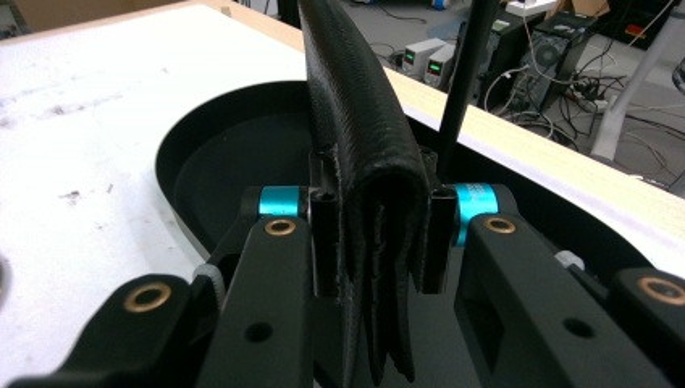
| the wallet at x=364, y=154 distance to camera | 3.2 in |
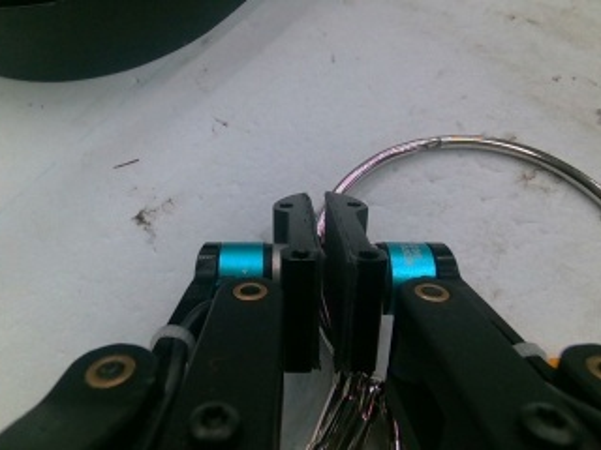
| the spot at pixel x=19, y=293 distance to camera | 4.4 in |
